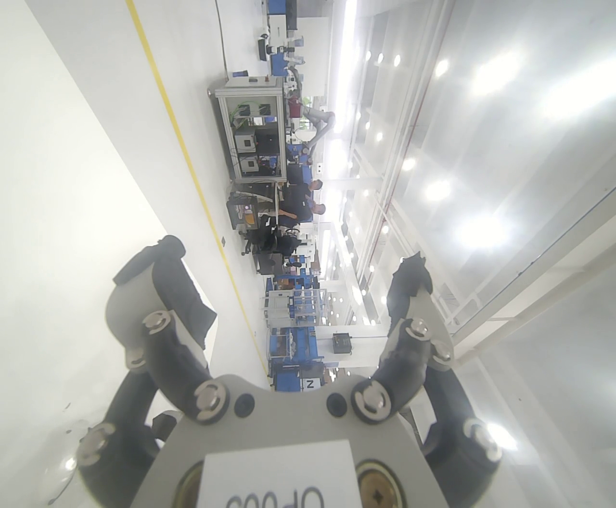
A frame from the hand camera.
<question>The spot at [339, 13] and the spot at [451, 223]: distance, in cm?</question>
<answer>They're about 510.7 centimeters apart.</answer>
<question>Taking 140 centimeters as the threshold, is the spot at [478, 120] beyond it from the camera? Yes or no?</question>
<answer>yes</answer>
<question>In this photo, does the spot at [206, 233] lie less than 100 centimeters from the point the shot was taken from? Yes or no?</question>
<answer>no</answer>
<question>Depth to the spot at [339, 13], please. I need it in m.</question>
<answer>The spot at [339, 13] sits about 4.674 meters away.</answer>
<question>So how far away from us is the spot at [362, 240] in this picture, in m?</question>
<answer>Around 6.497 meters.</answer>
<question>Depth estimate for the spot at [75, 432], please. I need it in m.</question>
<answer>Its depth is about 0.326 meters.</answer>
